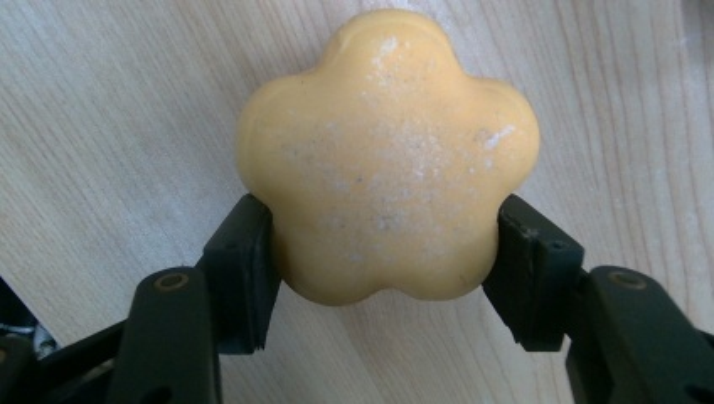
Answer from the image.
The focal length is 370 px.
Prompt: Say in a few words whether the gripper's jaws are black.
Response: Yes, they're black.

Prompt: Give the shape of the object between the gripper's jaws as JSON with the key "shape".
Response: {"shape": "flower"}

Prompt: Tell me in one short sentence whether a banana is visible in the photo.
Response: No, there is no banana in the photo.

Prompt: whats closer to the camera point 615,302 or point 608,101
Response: point 615,302

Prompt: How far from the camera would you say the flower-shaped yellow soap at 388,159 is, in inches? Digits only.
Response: 2.7

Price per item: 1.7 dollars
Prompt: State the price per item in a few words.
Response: 1.7 dollars

